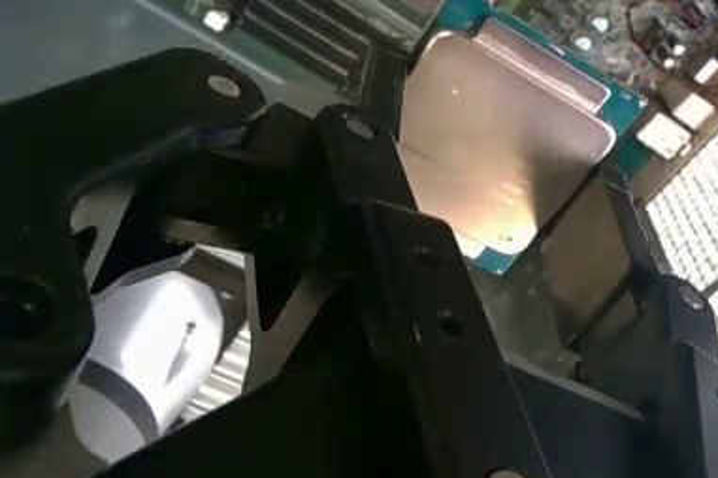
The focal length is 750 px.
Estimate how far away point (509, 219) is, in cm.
15.3
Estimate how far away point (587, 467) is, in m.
0.078
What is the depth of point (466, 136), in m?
0.140
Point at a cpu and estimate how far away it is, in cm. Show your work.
Position in the image: (498, 157)
Edges: (405, 81), (574, 191)
Apparent size = √((574 - 405)² + (191 - 81)²) = 202 px
Real size ≈ 4.0 cm
Distance from the camera = focal length · real size / apparent size = 750 · 4.0 / 202 = 14.9 cm
